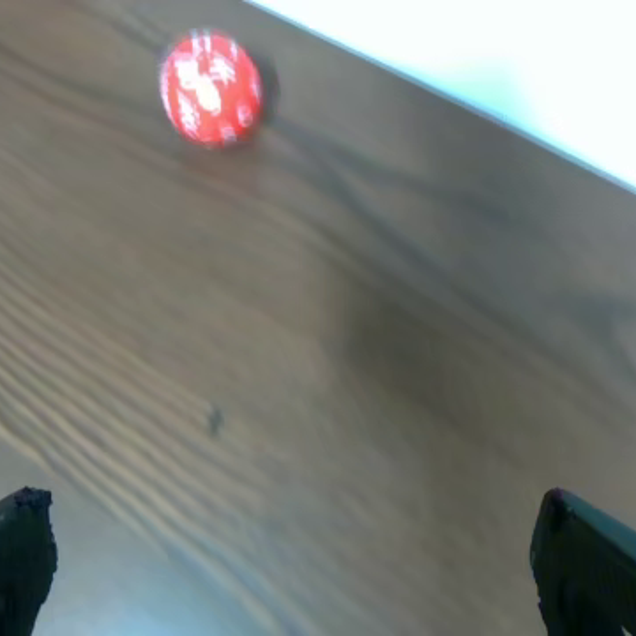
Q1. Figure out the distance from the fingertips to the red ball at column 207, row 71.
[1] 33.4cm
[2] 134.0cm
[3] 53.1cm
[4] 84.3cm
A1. 1

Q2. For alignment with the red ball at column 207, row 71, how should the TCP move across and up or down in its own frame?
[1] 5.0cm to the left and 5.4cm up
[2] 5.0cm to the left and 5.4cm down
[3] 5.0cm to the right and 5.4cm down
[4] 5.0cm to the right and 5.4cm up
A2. 1

